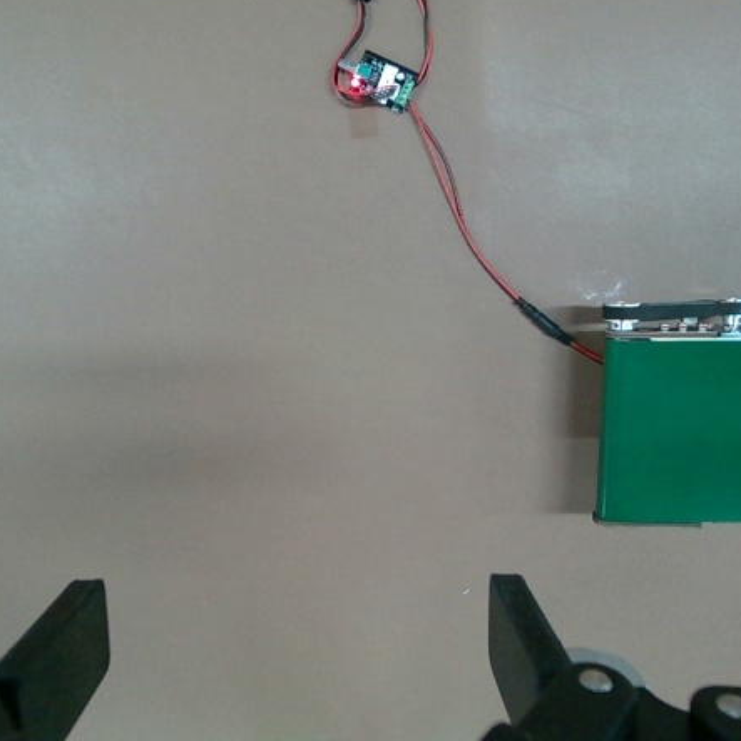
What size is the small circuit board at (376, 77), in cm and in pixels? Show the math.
Physical size ≈ 4.9 cm
Edges: (356, 67), (410, 94)
Size in the image = sqrt((410 - 356)^2 + (94 - 67)^2) = 60 px
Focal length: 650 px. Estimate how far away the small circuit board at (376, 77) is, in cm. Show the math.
Distance from the camera = focal length * physical size / size in the image = 650 * 4.9 / 60 = 53.1 cm
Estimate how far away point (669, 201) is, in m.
0.54
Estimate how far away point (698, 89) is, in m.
0.53
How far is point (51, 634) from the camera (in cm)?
12.3
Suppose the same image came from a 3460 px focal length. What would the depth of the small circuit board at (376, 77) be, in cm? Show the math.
Distance from the camera = focal length * physical size / size in the image = 3460 * 4.9 / 60 = 282.6 cm
